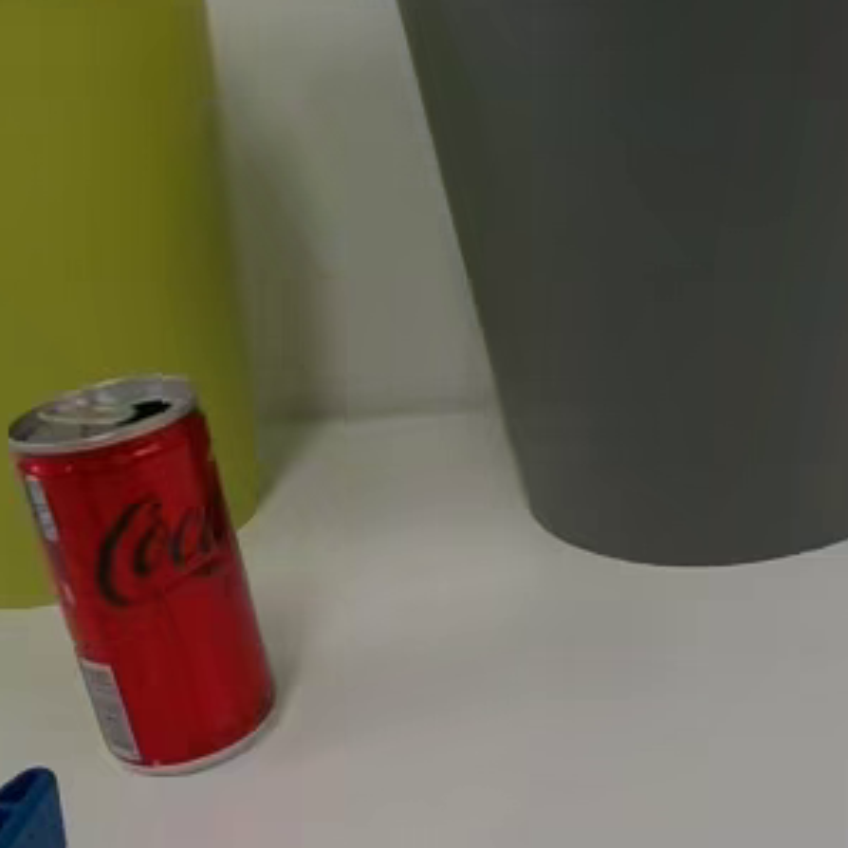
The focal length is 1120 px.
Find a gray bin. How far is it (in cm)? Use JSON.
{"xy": [695, 169], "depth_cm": 33.2}
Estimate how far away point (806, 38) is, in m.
0.316
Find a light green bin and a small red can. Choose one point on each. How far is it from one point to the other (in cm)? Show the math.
Light green bin: at (12, 237), depth ≈ 38.0 cm
Small red can: at (149, 576), depth ≈ 29.6 cm
Gap in the image plane ≈ 12.9 cm
Depth gap = 38.0 − 29.6 = 8.4 cm
Straight-line distance = √(gap in the image plane² + depth gap²) = √(12.9² + 8.4²) = 15.4 cm
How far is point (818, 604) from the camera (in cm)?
35.8
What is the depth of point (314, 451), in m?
0.555
